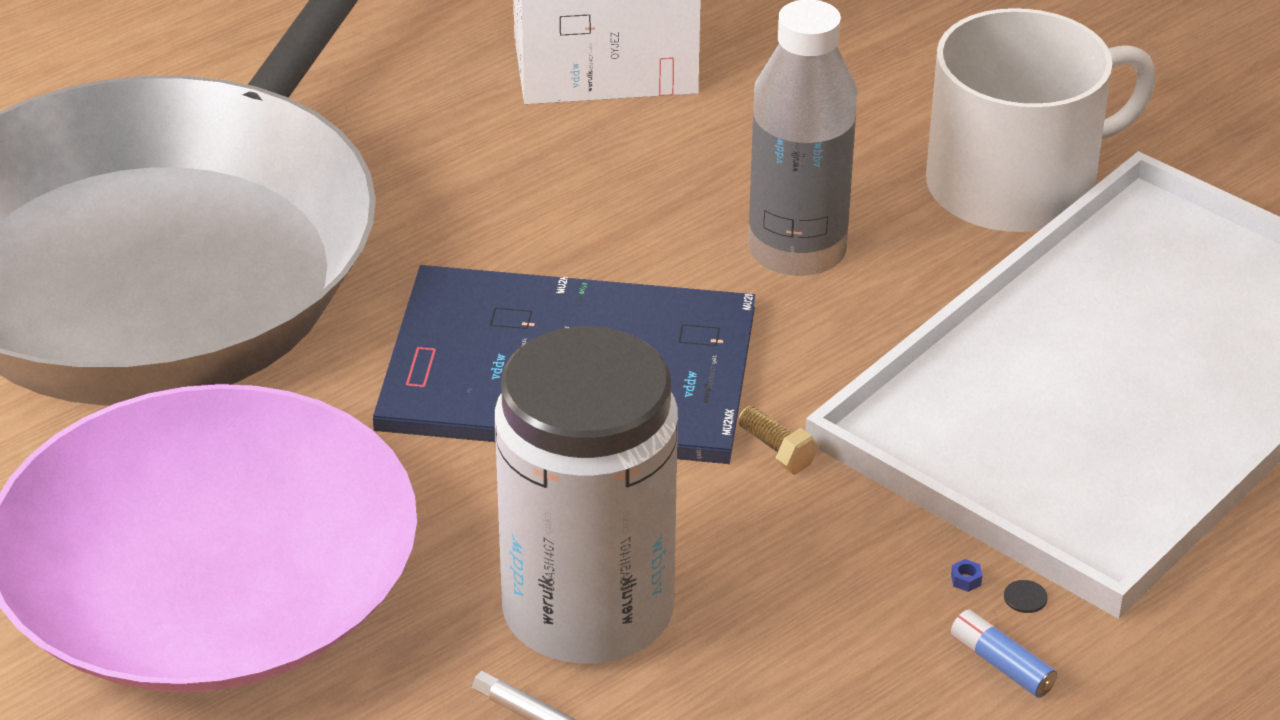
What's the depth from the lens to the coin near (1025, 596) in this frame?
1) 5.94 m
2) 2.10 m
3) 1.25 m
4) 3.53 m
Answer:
3)
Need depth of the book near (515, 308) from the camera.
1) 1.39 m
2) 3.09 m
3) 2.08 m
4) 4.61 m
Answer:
1)
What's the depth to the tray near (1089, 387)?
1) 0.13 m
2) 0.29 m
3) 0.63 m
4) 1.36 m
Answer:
4)
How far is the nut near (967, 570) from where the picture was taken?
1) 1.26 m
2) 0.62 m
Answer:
1)
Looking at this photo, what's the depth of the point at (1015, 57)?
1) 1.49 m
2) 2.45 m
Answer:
1)
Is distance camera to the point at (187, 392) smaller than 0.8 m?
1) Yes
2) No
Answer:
2)
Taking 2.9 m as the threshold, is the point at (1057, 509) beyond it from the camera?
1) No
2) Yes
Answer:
1)
